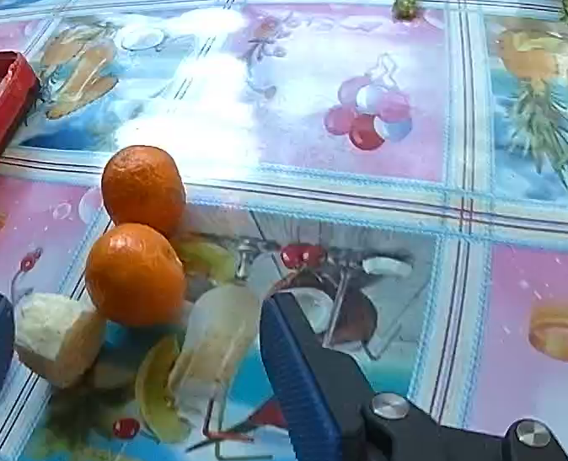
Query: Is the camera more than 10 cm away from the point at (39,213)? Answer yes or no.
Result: Yes
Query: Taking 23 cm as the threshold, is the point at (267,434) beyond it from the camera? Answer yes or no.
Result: No
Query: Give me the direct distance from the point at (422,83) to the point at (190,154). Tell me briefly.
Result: Roughly 11.3 cm.
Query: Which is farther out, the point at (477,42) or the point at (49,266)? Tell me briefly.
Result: The point at (477,42), I'd say.
